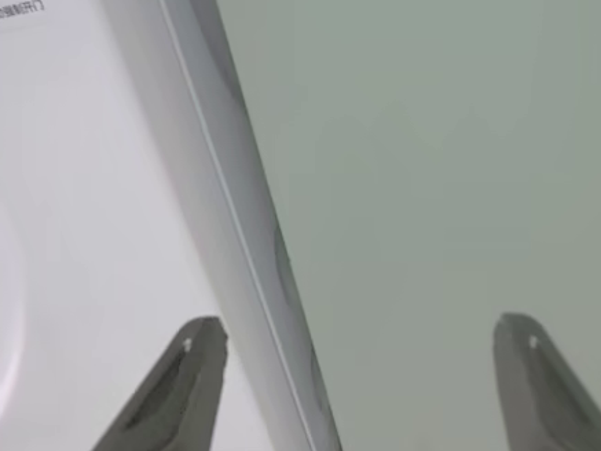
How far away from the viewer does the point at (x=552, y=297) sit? 309 mm
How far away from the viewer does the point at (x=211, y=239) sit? 302 mm
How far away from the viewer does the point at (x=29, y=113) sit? 270 mm
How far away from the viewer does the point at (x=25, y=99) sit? 267 mm
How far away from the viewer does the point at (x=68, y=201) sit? 290 mm
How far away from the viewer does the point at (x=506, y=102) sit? 262 mm
